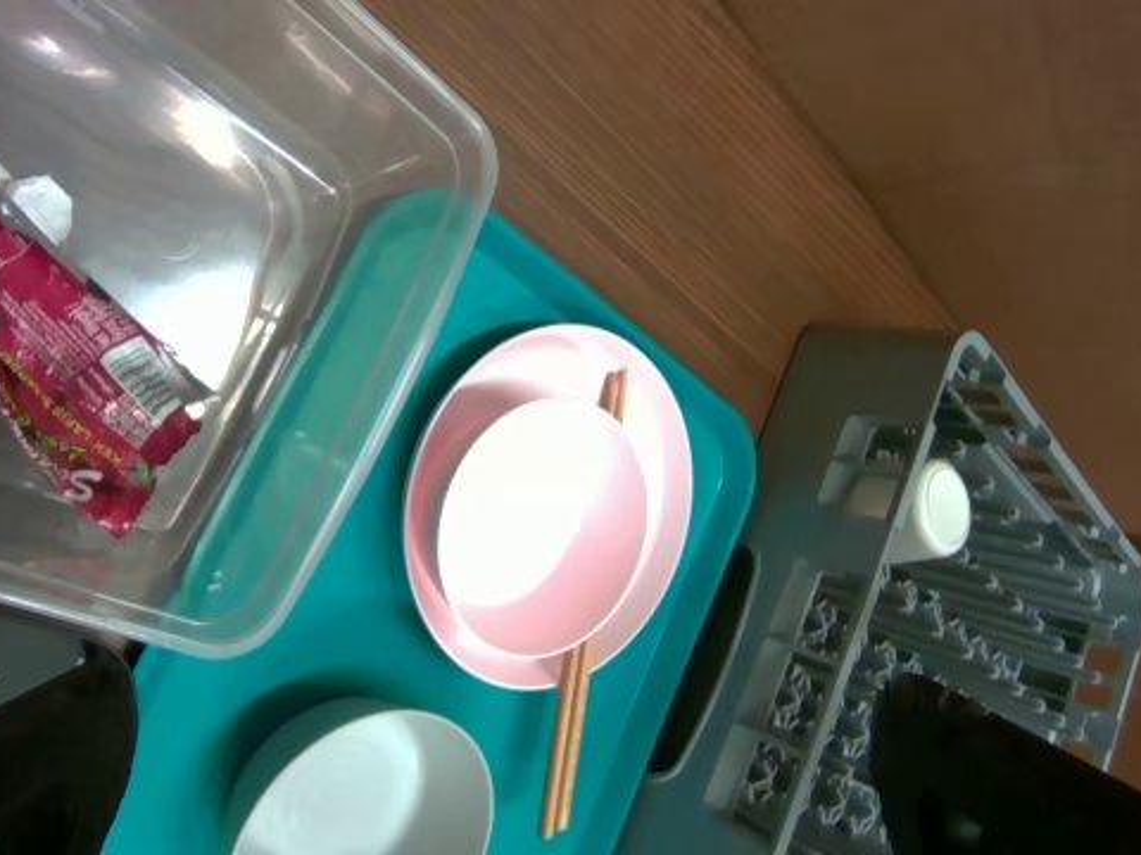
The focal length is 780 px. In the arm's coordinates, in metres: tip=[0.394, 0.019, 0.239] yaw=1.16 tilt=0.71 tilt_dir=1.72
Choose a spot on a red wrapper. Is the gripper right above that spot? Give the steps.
Red wrapper: at (72, 366)
Spot straight below the gripper: (140, 470)
Offset right in the image ≈ -0.020 m
Offset up in the image ≈ 0.036 m
Image right, in the arm's axes = (cos(yaw), sin(yaw)) = (cos(1.16), sin(1.16)) = (0.399, 0.917)
Image up, in the arm's axes = (-sin(yaw), cos(yaw)) = (-0.917, 0.399)
Move = offset right × image right + offset up × image up = -0.020 × (0.399, 0.917) + 0.036 × (-0.917, 0.399) = (-0.041, -0.004) m
Target = tip + move = (0.394, 0.019) + (-0.041, -0.004) = (0.353, 0.015) m
Distance to move = √((-0.041)² + (-0.004)²) = 0.041 m
Lined up (within 0.02 m)? 0.041 ≥ 0.02, so no
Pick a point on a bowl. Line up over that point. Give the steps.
Bowl: at (543, 509)
Spot straight below the gripper: (140, 470)
Offset right in the image ≈ 0.194 m
Offset up in the image ≈ -0.038 m
Image right, in the arm's axes = (cos(yaw), sin(yaw)) = (cos(1.16), sin(1.16)) = (0.399, 0.917)
Image up, in the arm's axes = (-sin(yaw), cos(yaw)) = (-0.917, 0.399)
Move = offset right × image right + offset up × image up = 0.194 × (0.399, 0.917) + (-0.038) × (-0.917, 0.399) = (0.112, 0.163) m
Target = tip + move = (0.394, 0.019) + (0.112, 0.163) = (0.506, 0.182) m
Distance to move = √(0.112² + 0.163²) = 0.198 m
Already lined up (within 0.02 m)? 0.198 ≥ 0.02, so no
